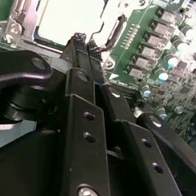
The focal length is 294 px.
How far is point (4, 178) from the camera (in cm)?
6.7
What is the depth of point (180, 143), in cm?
10.9
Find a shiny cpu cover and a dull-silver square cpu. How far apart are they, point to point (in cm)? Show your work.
Shiny cpu cover: pixel (20, 0), depth ≈ 20.8 cm
Dull-silver square cpu: pixel (68, 11), depth ≈ 21.0 cm
Difference in the image plane ≈ 3.4 cm
Depth difference = 21.0 - 20.8 = 0.2 cm
Total distance = sqrt(difference in the image plane^2 + depth difference^2) = sqrt(3.4^2 + 0.2^2) = 3.4 cm
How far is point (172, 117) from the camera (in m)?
0.274
